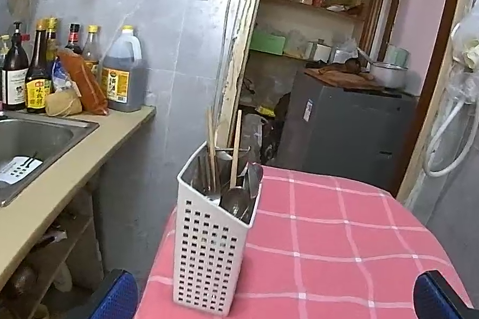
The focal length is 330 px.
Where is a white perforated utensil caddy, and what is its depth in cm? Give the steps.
Position in the image: (210, 239)
Endpoints: (176, 219), (245, 239)
Apparent size = sqrt((245 - 176)**2 + (239 - 219)**2) = 72 px
Real size ~ 7.0 cm
Distance from the camera = focal length * real size / apparent size = 330 * 7.0 / 72 = 32.1 cm
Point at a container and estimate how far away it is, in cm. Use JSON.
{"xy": [123, 67], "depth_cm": 83.4}
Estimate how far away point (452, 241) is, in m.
1.043
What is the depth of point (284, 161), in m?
1.787
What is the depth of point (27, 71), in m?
0.692
